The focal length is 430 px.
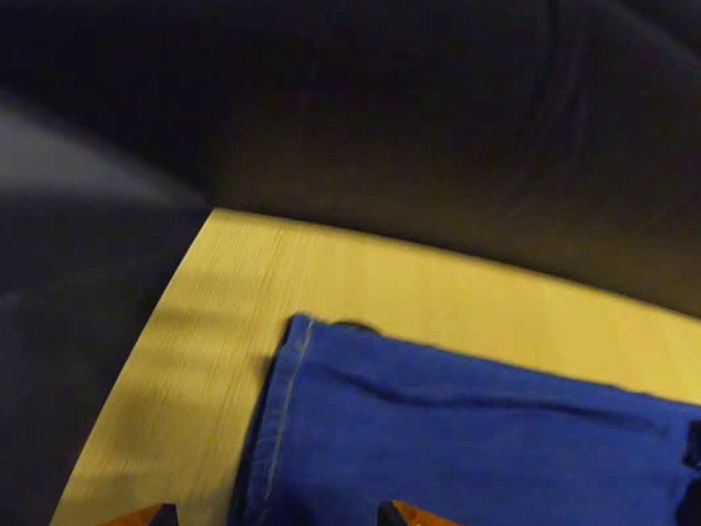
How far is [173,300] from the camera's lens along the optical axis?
0.29 meters

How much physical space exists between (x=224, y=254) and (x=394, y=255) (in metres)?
0.14

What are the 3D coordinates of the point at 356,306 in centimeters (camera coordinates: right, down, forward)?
(0.5, 3.7, 31.6)

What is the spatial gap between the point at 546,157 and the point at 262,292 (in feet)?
0.75

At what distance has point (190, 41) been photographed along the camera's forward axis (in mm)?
188

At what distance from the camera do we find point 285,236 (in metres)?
0.35

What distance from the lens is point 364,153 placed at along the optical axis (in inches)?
10.72

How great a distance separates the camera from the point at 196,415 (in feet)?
0.73

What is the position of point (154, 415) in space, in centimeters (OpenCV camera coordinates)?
(-11.4, 10.0, 21.6)

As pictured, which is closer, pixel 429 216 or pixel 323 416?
pixel 323 416

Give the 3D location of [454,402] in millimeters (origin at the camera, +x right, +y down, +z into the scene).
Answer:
(69, 99, 253)

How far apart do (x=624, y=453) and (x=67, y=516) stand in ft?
1.26

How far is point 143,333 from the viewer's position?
0.857 ft

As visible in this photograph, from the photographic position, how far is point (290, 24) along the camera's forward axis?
0.595 feet

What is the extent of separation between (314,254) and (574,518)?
0.985ft

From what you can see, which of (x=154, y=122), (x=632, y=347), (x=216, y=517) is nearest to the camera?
(x=216, y=517)

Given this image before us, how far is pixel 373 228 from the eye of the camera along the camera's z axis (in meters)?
0.36

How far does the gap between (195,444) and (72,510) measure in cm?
8.9

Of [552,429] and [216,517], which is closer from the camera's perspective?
[216,517]

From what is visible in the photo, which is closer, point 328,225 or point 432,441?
point 432,441

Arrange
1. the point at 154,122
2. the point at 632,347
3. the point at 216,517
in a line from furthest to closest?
the point at 632,347
the point at 154,122
the point at 216,517

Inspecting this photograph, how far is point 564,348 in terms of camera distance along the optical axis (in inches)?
13.02

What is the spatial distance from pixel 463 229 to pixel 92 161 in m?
0.29
